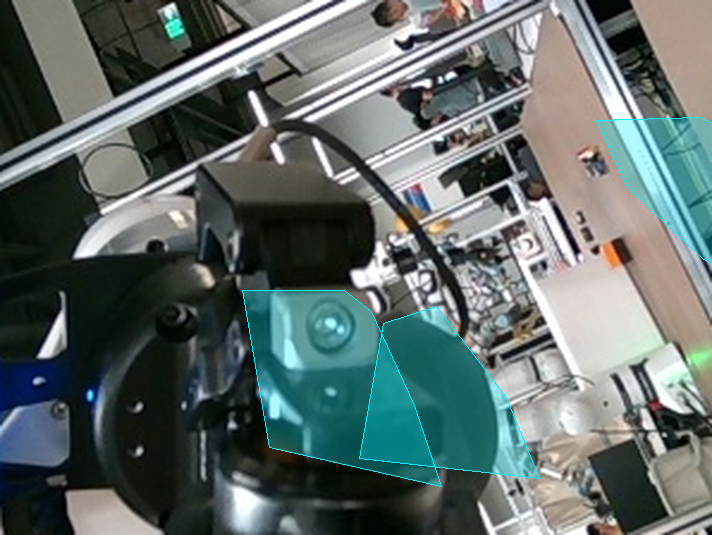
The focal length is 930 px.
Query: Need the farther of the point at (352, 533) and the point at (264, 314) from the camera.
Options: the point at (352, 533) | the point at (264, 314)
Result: the point at (264, 314)
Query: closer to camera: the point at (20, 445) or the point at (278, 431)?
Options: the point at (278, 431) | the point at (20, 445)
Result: the point at (278, 431)
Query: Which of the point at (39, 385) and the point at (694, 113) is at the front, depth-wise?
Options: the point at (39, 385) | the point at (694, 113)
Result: the point at (39, 385)
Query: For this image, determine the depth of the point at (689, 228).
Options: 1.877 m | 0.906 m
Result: 1.877 m
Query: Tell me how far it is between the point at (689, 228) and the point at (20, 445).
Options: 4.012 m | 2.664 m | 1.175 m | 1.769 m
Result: 1.769 m
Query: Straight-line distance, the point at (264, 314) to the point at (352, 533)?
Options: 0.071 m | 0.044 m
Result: 0.044 m
